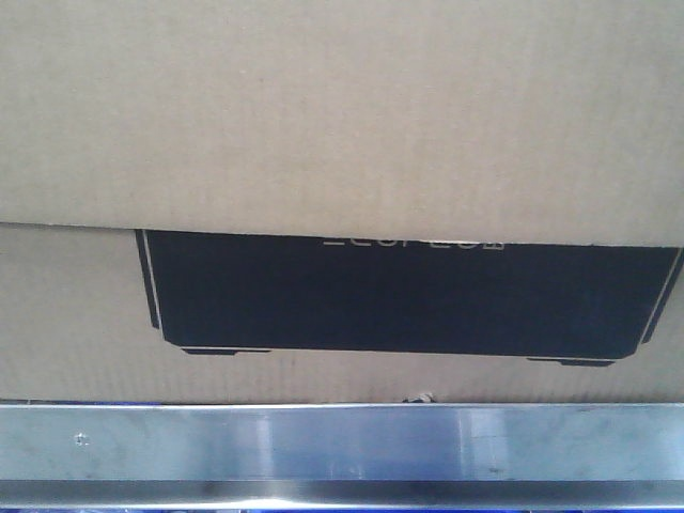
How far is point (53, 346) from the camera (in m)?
0.27
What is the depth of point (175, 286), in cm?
25.4
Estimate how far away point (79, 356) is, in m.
0.28
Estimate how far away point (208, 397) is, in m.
0.29
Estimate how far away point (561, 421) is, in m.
0.29
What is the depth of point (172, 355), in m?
0.28
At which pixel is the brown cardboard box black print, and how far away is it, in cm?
(206, 236), 24.0 cm
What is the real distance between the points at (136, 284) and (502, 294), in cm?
17.8
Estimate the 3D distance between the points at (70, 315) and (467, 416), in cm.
21.7
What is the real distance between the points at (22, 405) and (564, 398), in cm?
30.3
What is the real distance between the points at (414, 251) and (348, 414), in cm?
10.7
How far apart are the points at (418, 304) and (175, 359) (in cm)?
13.1
